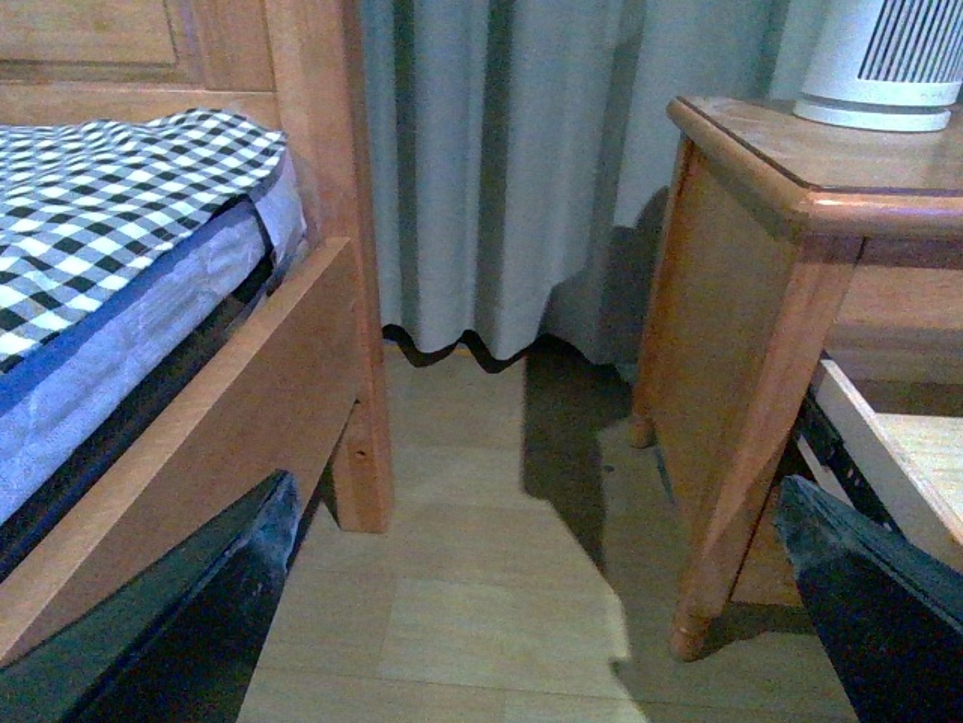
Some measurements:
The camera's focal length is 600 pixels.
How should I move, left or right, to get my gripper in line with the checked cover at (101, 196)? left
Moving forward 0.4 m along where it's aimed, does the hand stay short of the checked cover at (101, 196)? no
